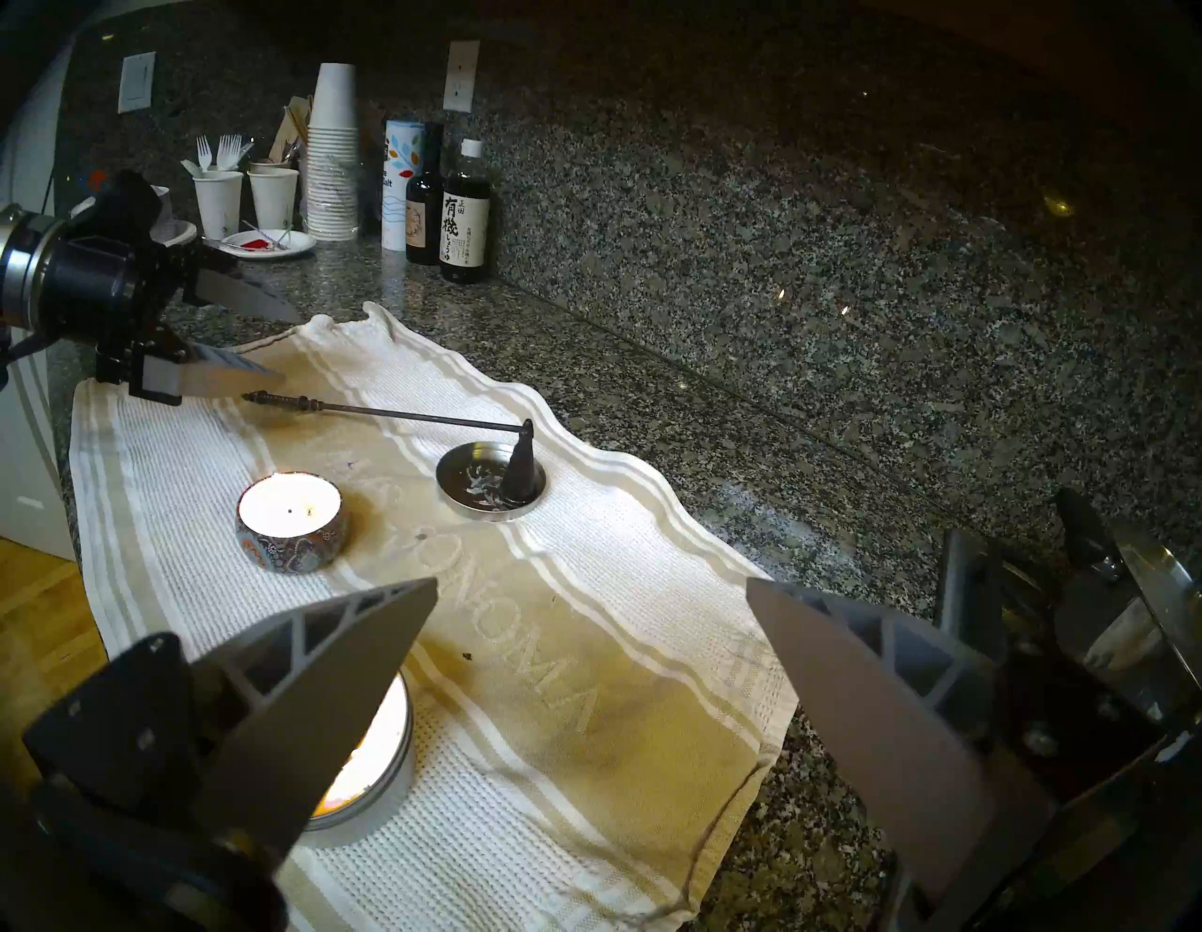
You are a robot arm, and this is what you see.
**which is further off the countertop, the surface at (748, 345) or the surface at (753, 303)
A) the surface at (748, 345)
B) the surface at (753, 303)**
B)

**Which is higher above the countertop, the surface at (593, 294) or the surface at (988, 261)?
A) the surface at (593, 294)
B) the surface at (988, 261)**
B)

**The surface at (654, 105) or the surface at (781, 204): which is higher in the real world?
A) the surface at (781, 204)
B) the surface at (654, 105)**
B)

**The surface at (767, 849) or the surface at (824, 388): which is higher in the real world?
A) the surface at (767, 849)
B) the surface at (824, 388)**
B)

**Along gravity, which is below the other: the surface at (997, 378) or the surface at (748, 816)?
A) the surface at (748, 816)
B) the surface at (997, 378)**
A)

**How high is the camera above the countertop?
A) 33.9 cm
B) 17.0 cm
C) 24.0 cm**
C)

